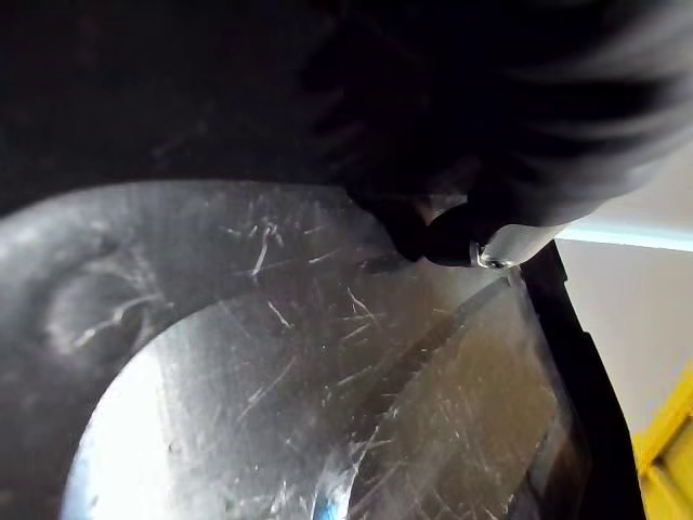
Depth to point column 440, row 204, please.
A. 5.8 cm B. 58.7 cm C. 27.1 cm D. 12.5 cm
D
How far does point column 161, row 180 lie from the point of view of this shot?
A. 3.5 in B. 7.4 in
A
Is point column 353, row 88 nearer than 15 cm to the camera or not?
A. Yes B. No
A
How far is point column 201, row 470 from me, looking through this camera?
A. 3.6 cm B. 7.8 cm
B
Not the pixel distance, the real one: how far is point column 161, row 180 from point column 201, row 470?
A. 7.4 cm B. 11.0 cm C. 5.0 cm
A
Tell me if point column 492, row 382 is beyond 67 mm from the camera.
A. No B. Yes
B
